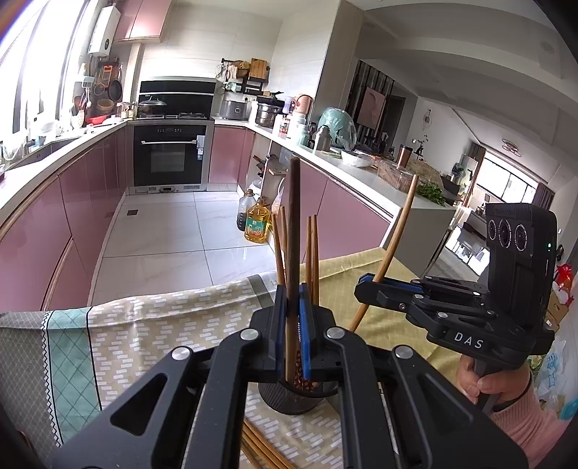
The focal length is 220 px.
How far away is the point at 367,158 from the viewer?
1.03 meters

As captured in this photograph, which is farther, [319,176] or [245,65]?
[245,65]

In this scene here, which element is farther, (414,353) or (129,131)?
(129,131)

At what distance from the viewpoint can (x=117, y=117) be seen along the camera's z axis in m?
1.48

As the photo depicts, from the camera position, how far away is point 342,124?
1.48 meters

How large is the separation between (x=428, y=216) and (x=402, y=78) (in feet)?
12.33

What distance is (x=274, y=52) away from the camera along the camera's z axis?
209.3 cm

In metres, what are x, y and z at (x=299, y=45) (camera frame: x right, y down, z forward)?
(0.091, -1.864, 1.607)

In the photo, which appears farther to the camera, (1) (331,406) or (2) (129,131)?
(2) (129,131)

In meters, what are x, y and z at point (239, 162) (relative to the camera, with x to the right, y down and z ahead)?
(-0.550, -0.778, 2.288)

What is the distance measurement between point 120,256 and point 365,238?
1.52 m

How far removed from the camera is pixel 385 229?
0.75 meters

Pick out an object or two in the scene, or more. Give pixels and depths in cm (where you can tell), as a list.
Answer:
- dark brown chopstick (292, 231)
- black mesh holder (289, 395)
- patterned tablecloth (119, 343): 19.9 cm

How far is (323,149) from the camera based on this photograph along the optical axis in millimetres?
1312

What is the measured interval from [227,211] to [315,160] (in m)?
1.21

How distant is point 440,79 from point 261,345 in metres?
4.03

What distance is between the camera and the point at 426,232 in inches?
34.81

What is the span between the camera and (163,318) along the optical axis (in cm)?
25.5
